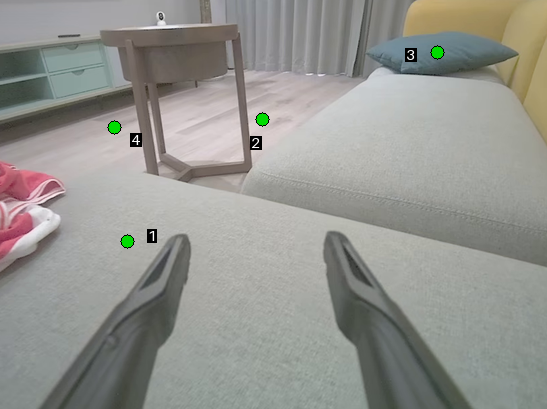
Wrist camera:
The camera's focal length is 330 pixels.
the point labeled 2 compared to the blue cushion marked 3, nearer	the blue cushion marked 3
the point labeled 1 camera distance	35 cm
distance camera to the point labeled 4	204 cm
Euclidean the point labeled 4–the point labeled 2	94 cm
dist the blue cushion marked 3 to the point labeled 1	153 cm
